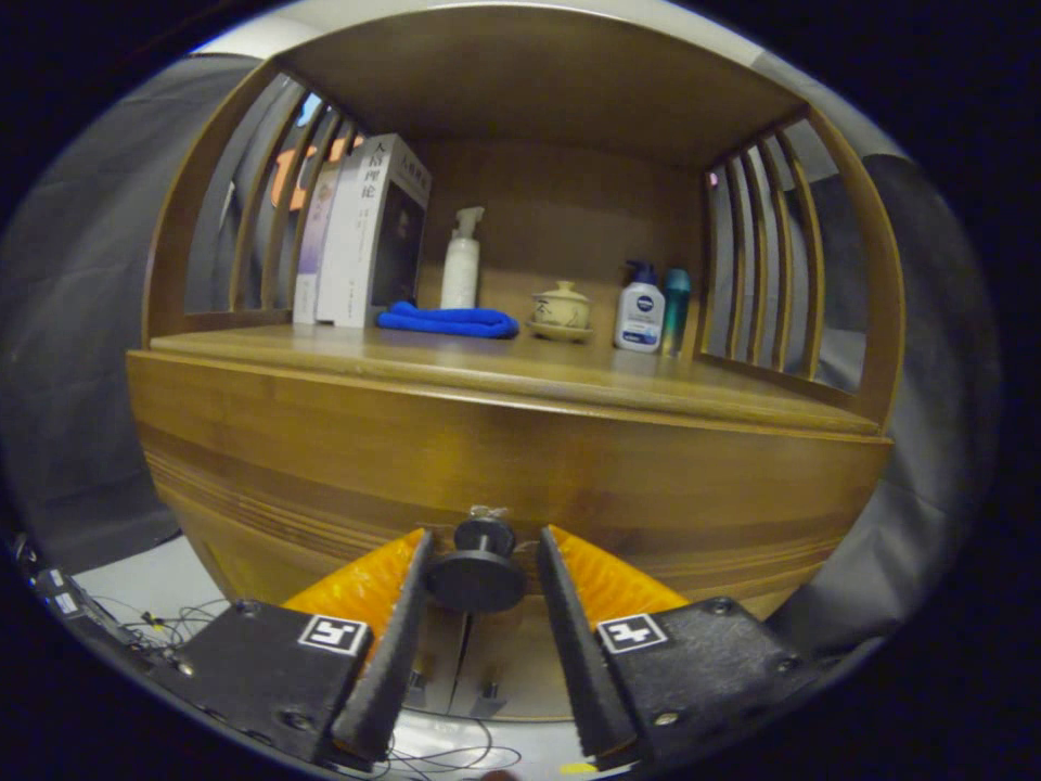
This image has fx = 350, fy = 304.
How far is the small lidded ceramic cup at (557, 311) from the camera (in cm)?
42.1
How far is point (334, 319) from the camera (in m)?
0.34
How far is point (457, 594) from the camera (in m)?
0.10
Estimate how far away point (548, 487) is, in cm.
13.5
